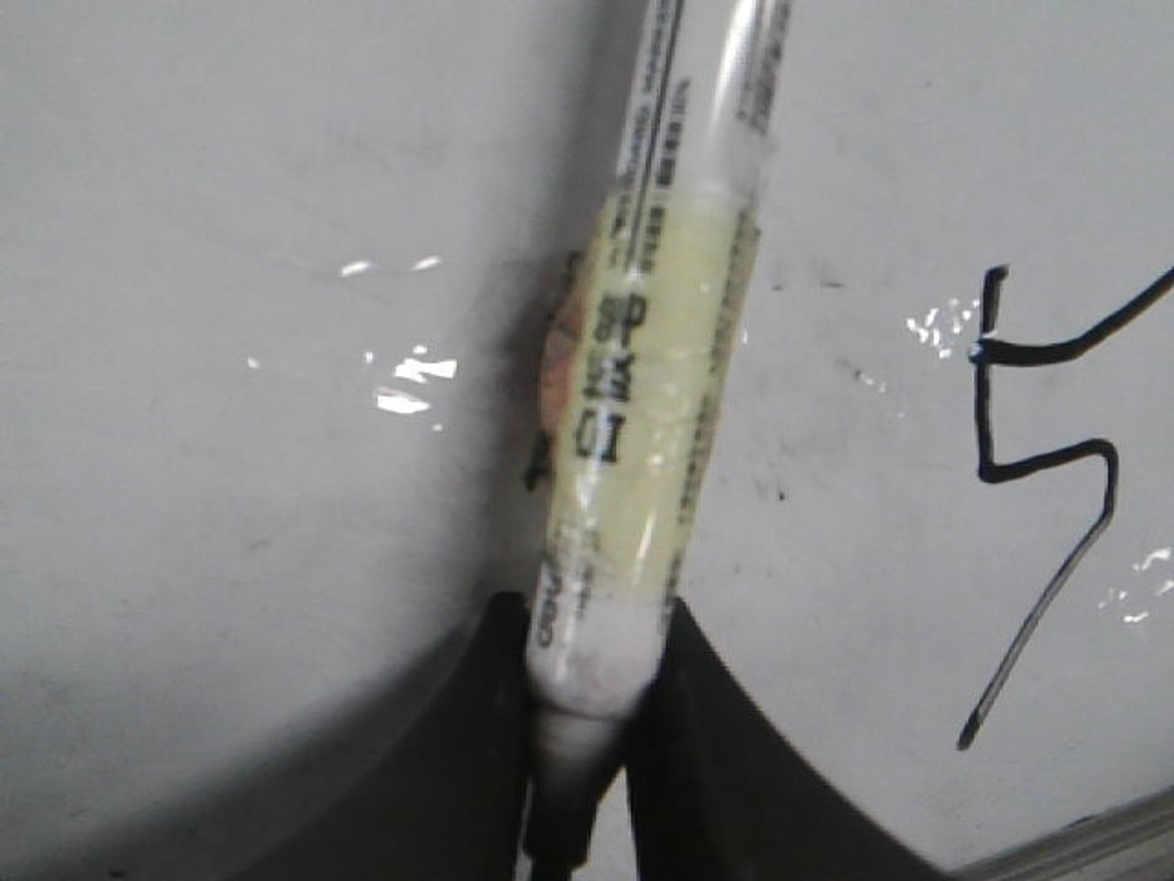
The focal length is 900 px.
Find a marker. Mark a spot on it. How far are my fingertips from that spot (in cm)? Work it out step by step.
Where the fingertips would meet: pixel (585, 661), depth ≈ 11.6 cm
Marker: pixel (670, 256), depth ≈ 9.0 cm
Forward = object depth - fingertip depth = 9.0 - 11.6 = -2.6 cm
Right of the fingertips ≈ 0.9 cm
Down from the fingertips ≈ -4.8 cm
Total distance = √(forward² + right² + down²) = √((-2.6)² + 0.9² + (-4.8)²) = 5.5 cm
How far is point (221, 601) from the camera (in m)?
0.103
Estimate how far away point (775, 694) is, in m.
0.137
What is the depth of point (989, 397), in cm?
14.9
